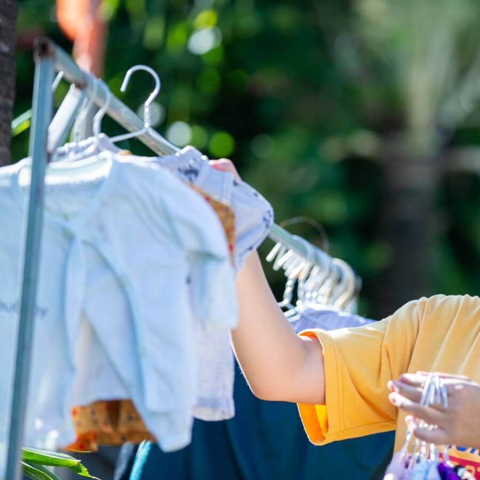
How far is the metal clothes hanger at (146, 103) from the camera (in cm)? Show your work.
Edge pixels: (142, 64), (127, 139)
Actual size ≈ 9.0 cm
Size in pixels = √((142 - 127)² + (139 - 64)²) = 76 px
Focal length ≈ 2810 px
Distance = focal length · actual size / size in pixels = 2810 · 9.0 / 76 = 332.8 cm
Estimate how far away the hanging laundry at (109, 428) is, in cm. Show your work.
Edge pixels: (65, 448), (151, 434)
Actual size ≈ 9.8 cm
Size in pixels = √((151 - 65)² + (448 - 434)²) = 87 px
Distance = focal length · actual size / size in pixels = 2810 · 9.8 / 87 = 316.5 cm
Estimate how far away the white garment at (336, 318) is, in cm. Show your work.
Edge pixels: (291, 326), (372, 319)
Actual size ≈ 11.2 cm
Size in pixels = √((372 - 291)² + (326 - 319)²) = 81 px
Distance = focal length · actual size / size in pixels = 2810 · 11.2 / 81 = 388.5 cm
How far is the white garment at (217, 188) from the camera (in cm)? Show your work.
Edge pixels: (185, 146), (260, 244)
Actual size ≈ 14.2 cm
Size in pixels = √((260 - 185)² + (244 - 146)²) = 123 px
Distance = focal length · actual size / size in pixels = 2810 · 14.2 / 123 = 324.4 cm
